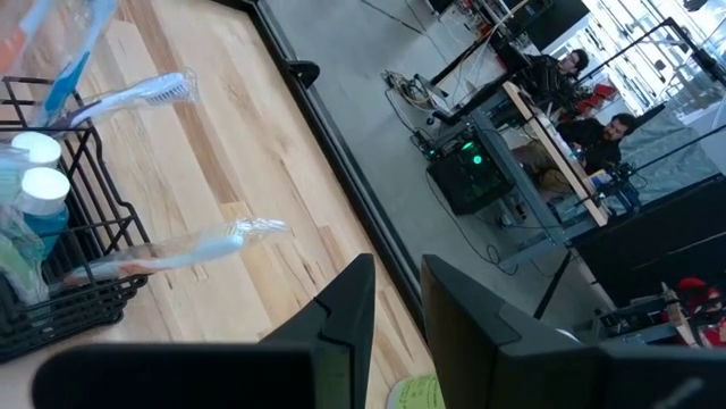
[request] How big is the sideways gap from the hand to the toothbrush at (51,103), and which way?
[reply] Just about 22.9 cm left.
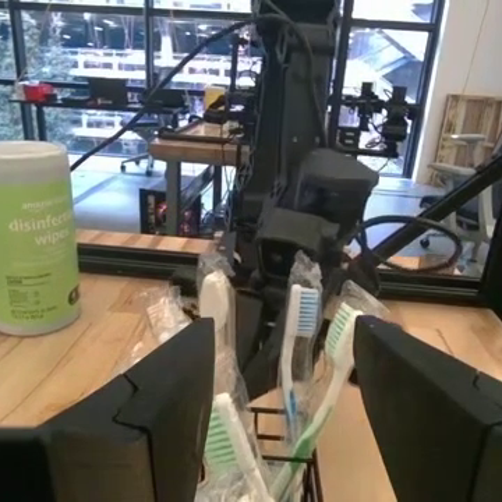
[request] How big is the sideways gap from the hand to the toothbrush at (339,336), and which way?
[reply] Just about 3.6 cm right.
